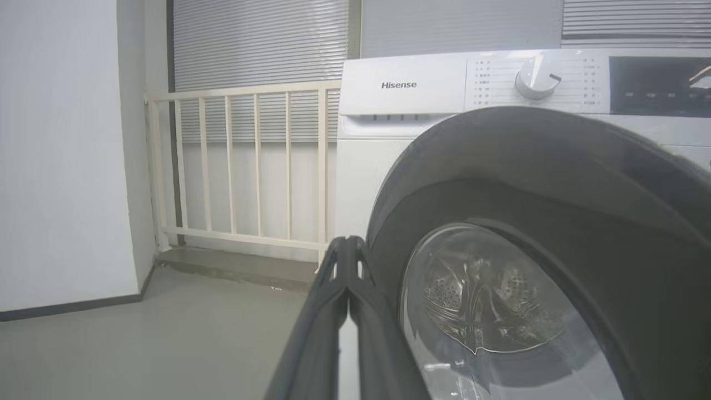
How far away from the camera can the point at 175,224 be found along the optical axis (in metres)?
1.315

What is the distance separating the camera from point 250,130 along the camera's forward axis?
1.147 m

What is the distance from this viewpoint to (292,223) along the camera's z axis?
1183 mm

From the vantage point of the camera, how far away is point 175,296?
111.7 cm

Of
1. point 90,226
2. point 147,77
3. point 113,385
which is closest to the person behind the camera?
point 113,385

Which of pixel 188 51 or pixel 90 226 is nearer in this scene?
pixel 90 226

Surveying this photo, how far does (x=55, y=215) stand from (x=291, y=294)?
880 millimetres

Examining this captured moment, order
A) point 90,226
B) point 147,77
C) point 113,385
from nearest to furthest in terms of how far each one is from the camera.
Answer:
1. point 113,385
2. point 90,226
3. point 147,77

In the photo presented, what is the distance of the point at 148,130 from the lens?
119.0cm

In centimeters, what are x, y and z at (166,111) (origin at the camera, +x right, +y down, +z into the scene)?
(-84.5, -35.9, 121.1)

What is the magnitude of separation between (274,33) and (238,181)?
63.5cm

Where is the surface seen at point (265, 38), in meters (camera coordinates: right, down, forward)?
(-0.365, -0.626, 1.112)

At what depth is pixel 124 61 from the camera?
0.940 m

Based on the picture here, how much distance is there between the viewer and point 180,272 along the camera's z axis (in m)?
1.309

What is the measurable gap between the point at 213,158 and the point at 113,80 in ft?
1.416

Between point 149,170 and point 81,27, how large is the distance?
58.5 centimetres

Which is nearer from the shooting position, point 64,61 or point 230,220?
point 64,61

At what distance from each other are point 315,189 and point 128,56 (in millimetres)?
858

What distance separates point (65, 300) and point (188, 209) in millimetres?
536

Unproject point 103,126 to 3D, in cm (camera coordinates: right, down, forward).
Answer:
(-86.4, -22.0, 90.6)

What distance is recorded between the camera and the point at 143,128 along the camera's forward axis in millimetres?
1141

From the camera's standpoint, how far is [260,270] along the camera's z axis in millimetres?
1213
